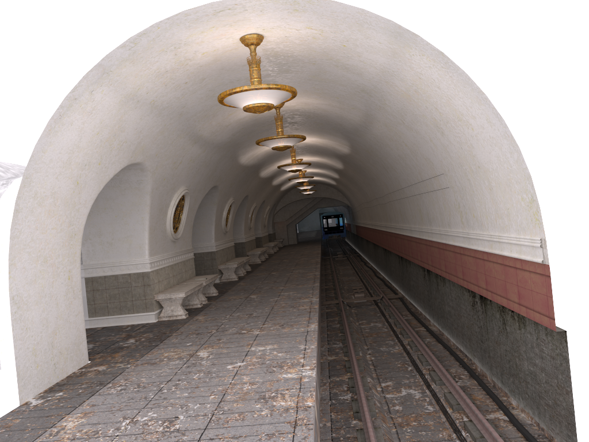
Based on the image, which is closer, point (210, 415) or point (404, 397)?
point (210, 415)

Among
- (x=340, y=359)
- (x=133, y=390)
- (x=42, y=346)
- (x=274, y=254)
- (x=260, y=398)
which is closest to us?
(x=260, y=398)

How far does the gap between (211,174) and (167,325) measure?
487cm

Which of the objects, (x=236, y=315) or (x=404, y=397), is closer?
(x=404, y=397)

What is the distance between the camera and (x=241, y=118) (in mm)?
10570

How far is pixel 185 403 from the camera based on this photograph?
495 centimetres

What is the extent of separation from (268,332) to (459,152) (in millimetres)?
3824

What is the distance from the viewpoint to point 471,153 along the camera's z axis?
21.4ft

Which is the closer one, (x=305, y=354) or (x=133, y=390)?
(x=133, y=390)

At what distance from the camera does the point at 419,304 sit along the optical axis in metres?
13.5

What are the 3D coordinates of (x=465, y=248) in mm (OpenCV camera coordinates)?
(2715, 433, 8093)

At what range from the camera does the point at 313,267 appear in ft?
57.7

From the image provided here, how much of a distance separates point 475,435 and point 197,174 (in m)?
8.22

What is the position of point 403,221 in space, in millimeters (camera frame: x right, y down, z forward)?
(2973, 8, 13913)

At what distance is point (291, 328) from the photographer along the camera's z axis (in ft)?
25.9

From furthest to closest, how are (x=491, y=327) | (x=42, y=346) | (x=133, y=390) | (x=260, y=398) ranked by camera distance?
(x=491, y=327) > (x=42, y=346) > (x=133, y=390) > (x=260, y=398)

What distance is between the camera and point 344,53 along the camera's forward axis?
22.0 feet

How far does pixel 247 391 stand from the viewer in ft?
16.9

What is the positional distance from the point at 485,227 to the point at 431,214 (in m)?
3.26

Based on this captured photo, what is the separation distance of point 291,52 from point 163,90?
1.84 m

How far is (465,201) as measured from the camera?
762 cm

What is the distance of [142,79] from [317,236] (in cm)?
4035

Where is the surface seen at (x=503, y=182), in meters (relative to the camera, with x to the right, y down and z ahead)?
(2.42, -0.45, 5.91)
